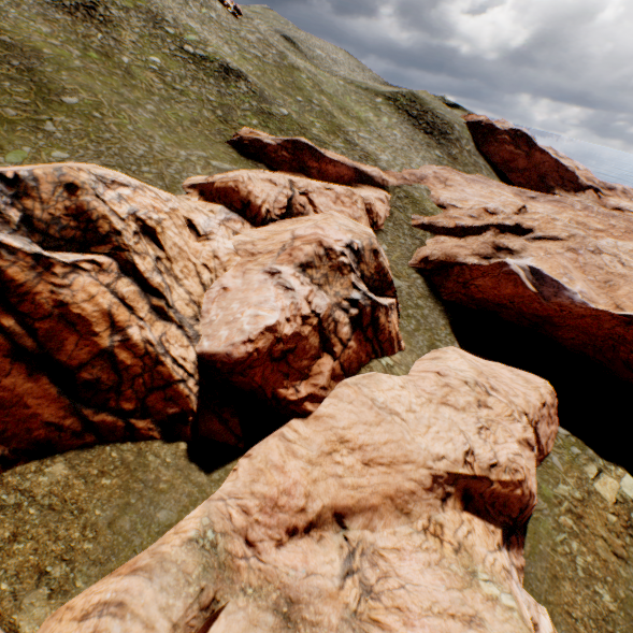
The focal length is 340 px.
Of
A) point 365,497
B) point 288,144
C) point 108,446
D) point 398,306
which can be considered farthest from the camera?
point 288,144

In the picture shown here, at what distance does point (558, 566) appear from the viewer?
18766mm

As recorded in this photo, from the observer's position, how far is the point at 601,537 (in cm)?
2134

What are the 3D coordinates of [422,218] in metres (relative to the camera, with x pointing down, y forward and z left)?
(-10.74, 38.56, -11.67)

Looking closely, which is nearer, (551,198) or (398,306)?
(398,306)

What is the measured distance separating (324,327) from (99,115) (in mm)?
25718

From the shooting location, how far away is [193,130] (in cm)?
3322

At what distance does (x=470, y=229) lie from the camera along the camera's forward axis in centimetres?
3781

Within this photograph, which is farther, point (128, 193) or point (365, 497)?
point (128, 193)

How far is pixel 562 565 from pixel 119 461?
927 inches

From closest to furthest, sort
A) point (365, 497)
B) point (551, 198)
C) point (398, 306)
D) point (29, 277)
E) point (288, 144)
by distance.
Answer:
point (29, 277) < point (365, 497) < point (398, 306) < point (288, 144) < point (551, 198)

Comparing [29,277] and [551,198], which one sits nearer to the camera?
[29,277]

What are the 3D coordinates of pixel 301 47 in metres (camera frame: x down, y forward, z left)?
(-57.37, 74.93, 3.35)

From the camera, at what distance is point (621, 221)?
50194 mm

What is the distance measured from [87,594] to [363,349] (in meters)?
16.2

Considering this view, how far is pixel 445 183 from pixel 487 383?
34554 mm

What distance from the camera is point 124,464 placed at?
45.9 feet

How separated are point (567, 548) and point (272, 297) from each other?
72.6ft

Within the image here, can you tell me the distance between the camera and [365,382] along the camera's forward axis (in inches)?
771

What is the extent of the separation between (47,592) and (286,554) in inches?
323

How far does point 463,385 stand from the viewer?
21.6 metres

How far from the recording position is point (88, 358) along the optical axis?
537 inches

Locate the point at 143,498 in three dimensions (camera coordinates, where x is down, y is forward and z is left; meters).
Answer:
(7.34, 13.52, 7.00)
